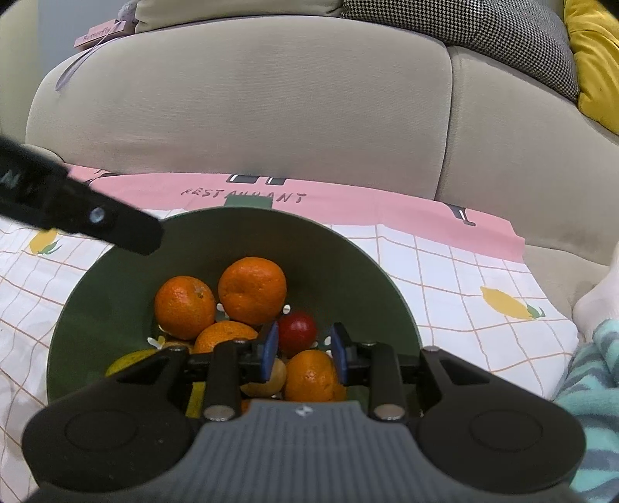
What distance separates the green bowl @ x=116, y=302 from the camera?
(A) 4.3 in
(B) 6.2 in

B

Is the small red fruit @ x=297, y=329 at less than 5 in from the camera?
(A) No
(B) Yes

A

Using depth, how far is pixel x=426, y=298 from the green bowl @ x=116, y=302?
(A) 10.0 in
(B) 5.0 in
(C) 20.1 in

A

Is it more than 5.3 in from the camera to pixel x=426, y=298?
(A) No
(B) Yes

B

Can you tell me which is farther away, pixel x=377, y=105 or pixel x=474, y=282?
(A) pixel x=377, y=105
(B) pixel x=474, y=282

A

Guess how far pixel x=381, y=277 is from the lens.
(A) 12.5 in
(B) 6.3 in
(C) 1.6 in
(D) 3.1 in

B

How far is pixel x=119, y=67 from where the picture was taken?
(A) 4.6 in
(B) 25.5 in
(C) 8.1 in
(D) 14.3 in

D

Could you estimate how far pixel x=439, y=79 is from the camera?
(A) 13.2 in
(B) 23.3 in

A

